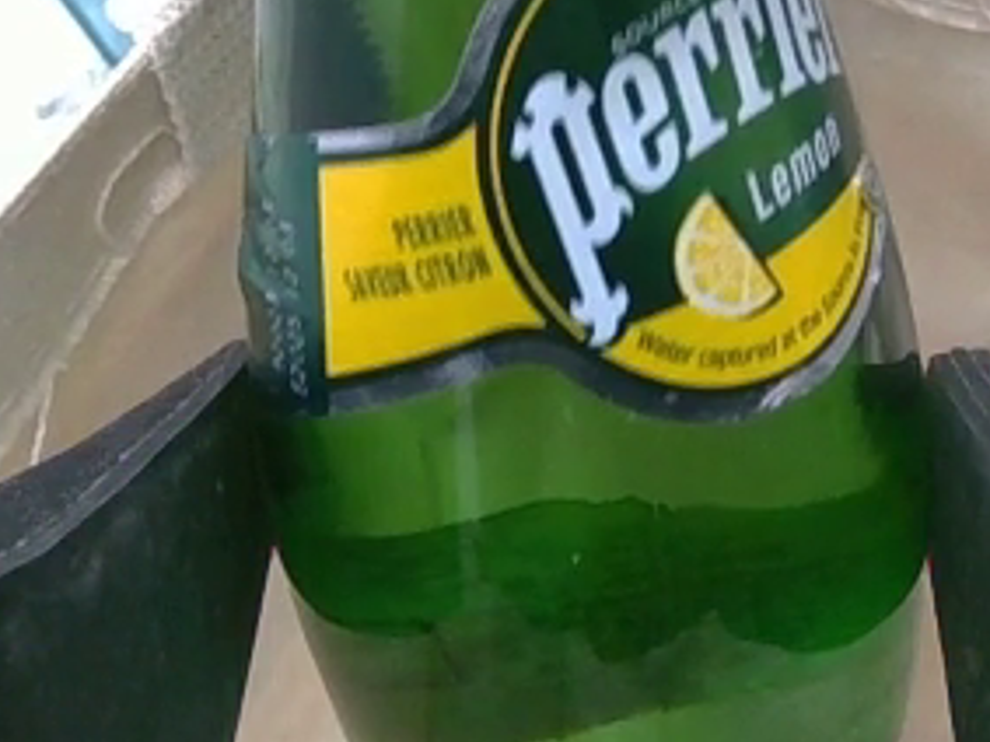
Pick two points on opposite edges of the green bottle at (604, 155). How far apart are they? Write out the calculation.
True size ≈ 5.0 cm
Opposite edges: (251, 205), (854, 121)
Apparent size = √((854 - 251)² + (205 - 121)²) = 609 px
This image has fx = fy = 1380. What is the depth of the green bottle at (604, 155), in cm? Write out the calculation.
Depth = focal length · true size / apparent size = 1380 · 5.0 / 609 = 11.3 cm
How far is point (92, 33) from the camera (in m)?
0.426
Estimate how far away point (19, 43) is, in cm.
52.4
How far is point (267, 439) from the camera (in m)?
0.120
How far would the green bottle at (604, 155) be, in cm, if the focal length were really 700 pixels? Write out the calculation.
Depth = focal length · true size / apparent size = 700 · 5.0 / 609 = 5.7 cm
